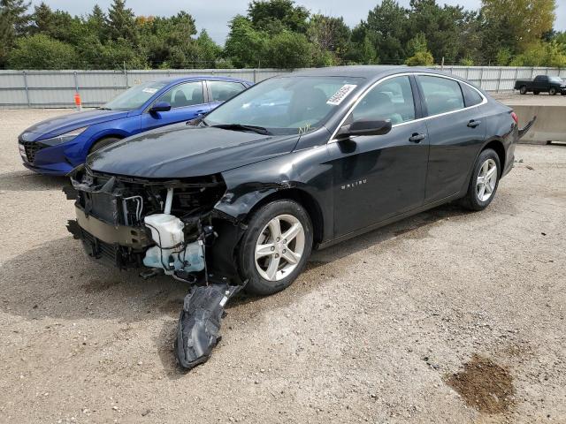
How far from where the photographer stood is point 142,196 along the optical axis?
11.2 feet

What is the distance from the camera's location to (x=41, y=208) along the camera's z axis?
6.15 metres

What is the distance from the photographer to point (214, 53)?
48.0 m

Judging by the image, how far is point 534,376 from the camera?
2.78 m

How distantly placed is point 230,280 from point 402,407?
1.46 meters

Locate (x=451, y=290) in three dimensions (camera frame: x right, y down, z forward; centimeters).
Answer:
(132, 61, 381)

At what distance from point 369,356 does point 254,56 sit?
1550 inches

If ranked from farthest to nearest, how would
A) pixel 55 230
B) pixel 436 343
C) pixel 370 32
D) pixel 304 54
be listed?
pixel 370 32, pixel 304 54, pixel 55 230, pixel 436 343

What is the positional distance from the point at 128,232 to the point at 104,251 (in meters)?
0.48

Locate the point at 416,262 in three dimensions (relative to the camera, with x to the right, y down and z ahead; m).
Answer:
(1.20, 0.46, 4.35)

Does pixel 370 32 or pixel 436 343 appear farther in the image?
pixel 370 32

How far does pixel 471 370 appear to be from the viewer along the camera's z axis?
2.83m

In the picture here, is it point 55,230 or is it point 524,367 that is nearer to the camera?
point 524,367

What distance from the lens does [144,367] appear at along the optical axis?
2.86 metres

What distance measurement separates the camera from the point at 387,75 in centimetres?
447

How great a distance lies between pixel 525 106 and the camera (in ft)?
37.2

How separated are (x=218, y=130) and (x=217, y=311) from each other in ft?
5.48

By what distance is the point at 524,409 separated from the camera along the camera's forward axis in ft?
8.31

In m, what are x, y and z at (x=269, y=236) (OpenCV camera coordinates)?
(-0.10, 0.18, 3.61)

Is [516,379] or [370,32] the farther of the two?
[370,32]

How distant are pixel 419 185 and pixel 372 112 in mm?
923

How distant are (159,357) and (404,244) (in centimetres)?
274

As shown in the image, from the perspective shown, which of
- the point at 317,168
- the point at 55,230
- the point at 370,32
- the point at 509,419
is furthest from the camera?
the point at 370,32
